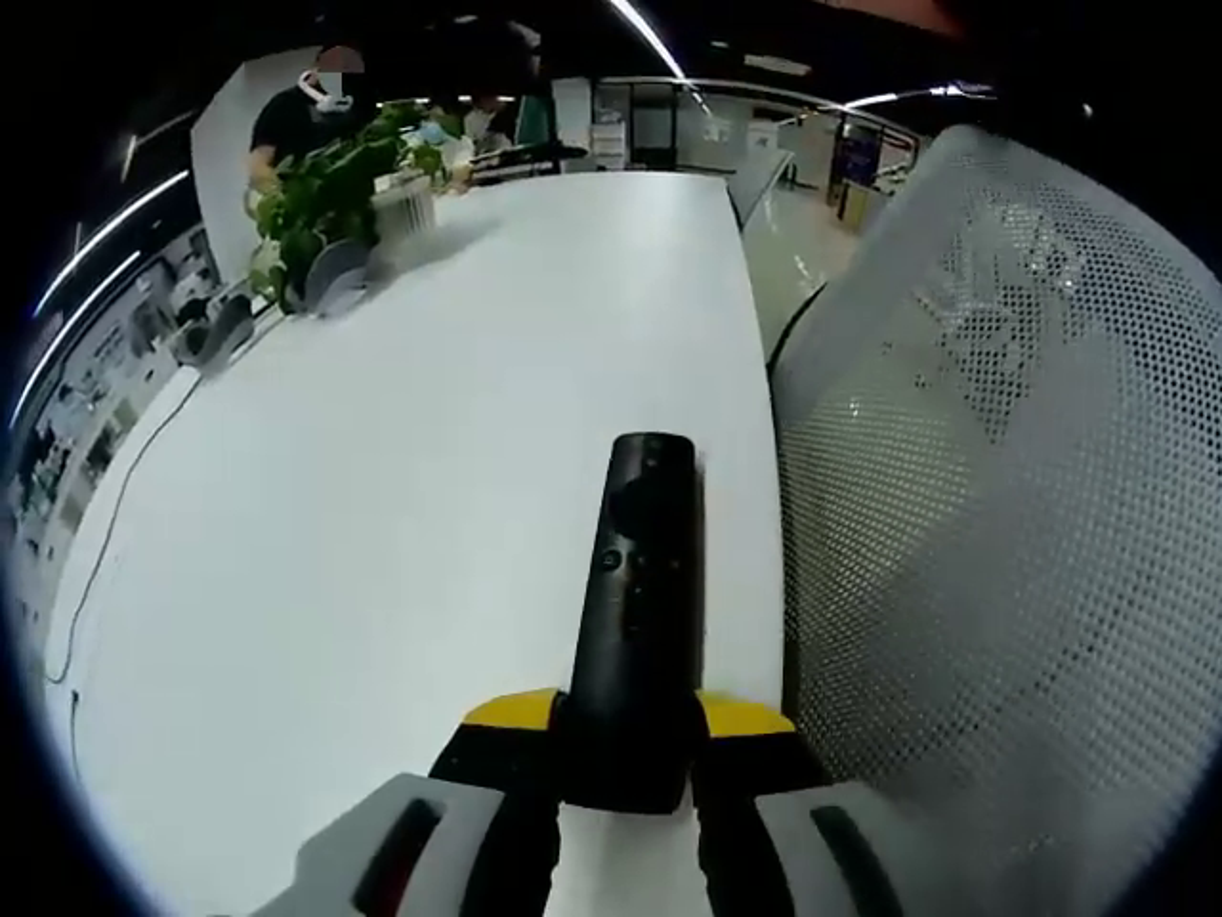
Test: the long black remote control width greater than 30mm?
Yes
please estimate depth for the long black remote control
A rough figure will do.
101mm
